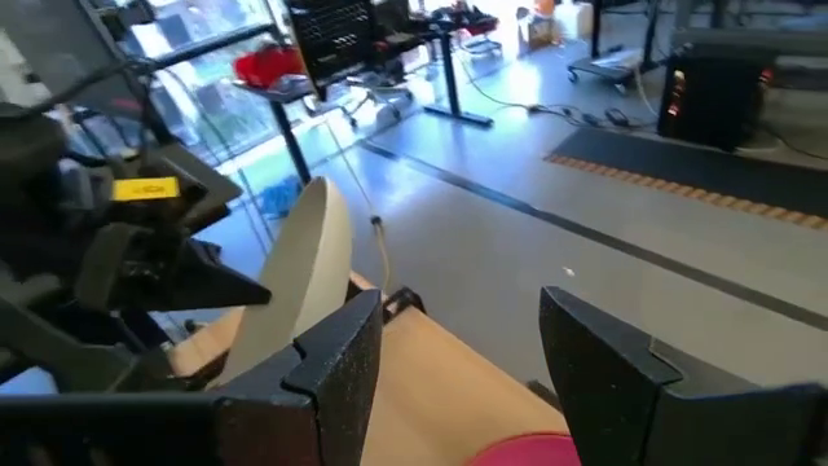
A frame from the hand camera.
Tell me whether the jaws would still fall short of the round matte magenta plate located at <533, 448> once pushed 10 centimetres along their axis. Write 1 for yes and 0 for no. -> 1
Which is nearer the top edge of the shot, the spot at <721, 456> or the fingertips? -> The fingertips.
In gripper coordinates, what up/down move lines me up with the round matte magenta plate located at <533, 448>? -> Down 235 millimetres.
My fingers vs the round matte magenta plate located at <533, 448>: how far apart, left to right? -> Right 82 millimetres.
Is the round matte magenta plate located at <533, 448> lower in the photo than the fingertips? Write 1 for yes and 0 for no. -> 1.
